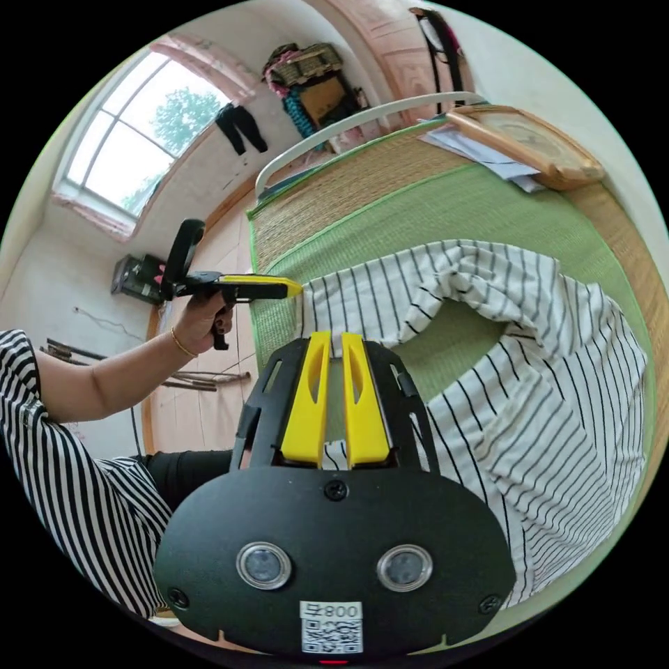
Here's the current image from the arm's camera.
Can you tell how far the surface at (291, 219) is from the camera?
A. 0.186 m B. 0.385 m C. 0.799 m D. 1.658 m

B

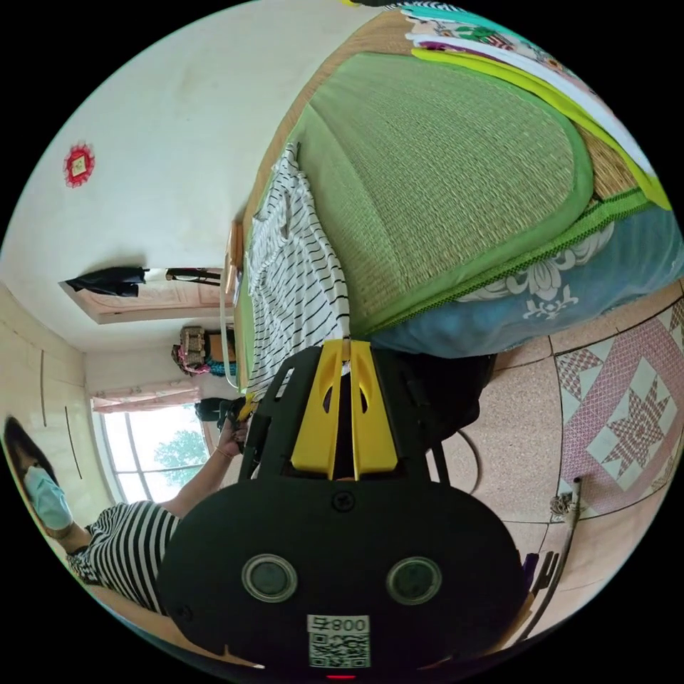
Can you tell how far the surface at (187, 408) is from the camera?
A. 1.510 m B. 3.032 m

B

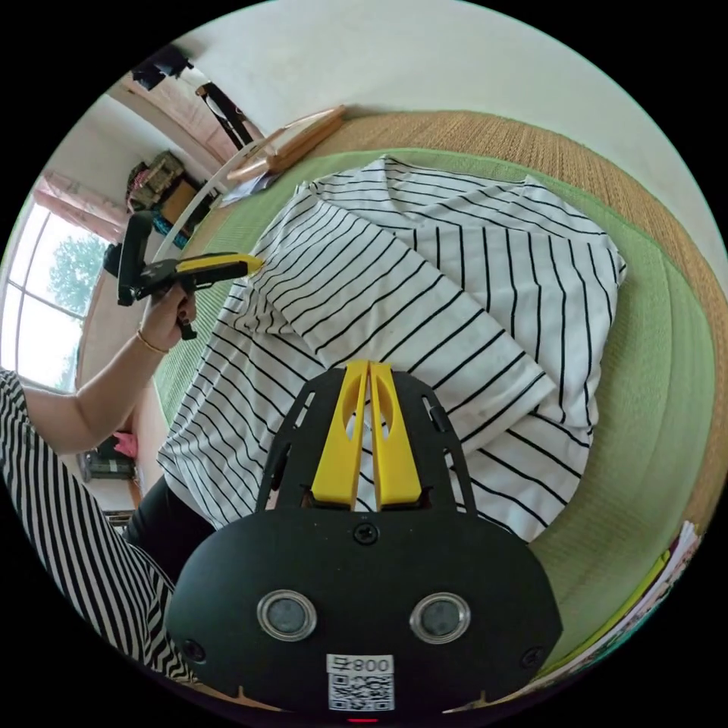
Can you tell how far the surface at (299, 267) is from the camera?
A. 1.808 m B. 0.999 m C. 0.552 m D. 0.305 m

D

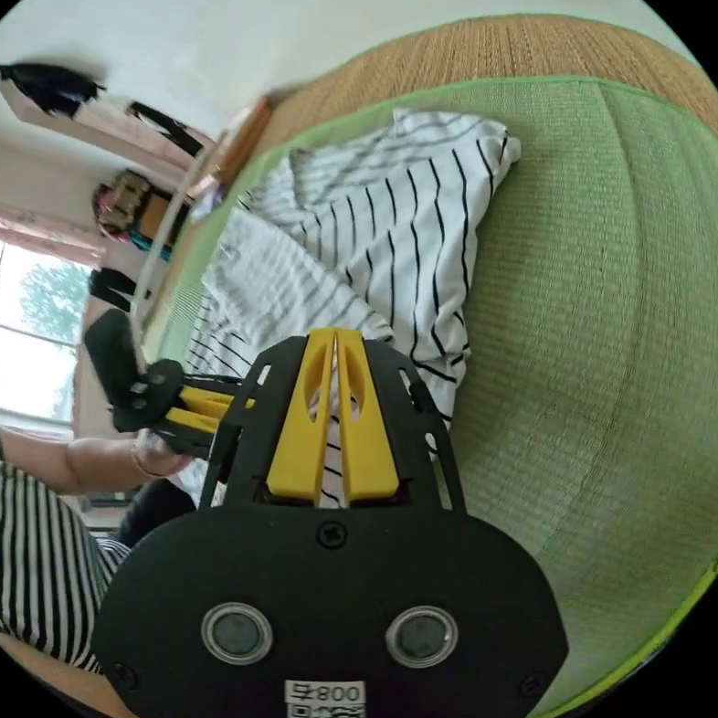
Can you tell how far the surface at (398, 171) is from the camera?
A. 0.400 m B. 0.165 m C. 0.106 m D. 0.257 m

D

